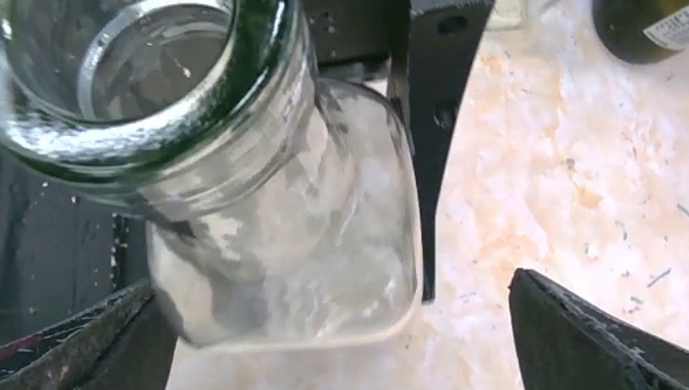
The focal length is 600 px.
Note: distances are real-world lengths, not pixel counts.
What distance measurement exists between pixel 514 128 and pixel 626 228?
0.354 feet

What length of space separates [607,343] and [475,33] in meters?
0.086

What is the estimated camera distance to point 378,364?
13.49 inches

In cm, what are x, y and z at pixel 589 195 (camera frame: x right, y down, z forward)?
(16.8, 0.1, 40.2)

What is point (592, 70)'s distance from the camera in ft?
1.379

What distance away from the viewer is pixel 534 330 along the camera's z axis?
12.9cm

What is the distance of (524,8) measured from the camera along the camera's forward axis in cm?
41.3

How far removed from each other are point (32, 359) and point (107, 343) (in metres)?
0.016

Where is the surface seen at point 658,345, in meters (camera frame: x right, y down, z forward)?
(0.053, 0.026, 0.098)

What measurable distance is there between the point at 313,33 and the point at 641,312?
0.339 meters

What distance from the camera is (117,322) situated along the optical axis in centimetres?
11.1

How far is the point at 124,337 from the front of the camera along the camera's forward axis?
0.369 ft

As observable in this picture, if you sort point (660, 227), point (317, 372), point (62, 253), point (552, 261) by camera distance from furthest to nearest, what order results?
point (660, 227), point (552, 261), point (317, 372), point (62, 253)

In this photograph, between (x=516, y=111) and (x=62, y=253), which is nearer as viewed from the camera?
(x=62, y=253)

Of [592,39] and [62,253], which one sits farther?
[592,39]

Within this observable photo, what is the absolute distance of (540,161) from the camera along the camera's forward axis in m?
0.395

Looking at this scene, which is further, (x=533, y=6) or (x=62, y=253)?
(x=533, y=6)

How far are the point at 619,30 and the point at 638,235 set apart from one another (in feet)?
0.469

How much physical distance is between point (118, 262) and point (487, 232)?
22.0 centimetres

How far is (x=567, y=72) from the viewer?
0.414 meters

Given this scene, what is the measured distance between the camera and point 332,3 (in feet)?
0.498

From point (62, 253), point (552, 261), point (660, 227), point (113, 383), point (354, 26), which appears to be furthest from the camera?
point (660, 227)

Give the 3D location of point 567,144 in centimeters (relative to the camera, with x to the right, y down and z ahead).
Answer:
(15.4, -3.4, 40.4)
